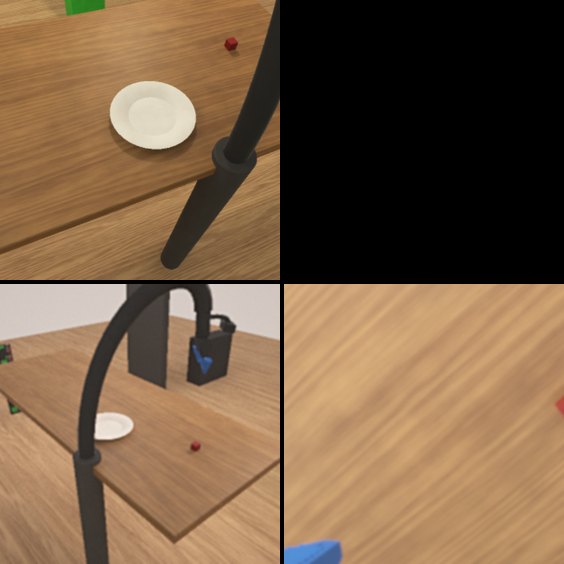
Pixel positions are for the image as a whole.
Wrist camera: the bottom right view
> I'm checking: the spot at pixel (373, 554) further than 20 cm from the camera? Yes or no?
Yes.
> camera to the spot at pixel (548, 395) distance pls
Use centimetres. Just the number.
36.5
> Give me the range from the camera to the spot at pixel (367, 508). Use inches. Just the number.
16.4
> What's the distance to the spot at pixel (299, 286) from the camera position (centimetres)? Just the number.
38.4
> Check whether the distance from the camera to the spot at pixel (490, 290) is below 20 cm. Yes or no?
No.
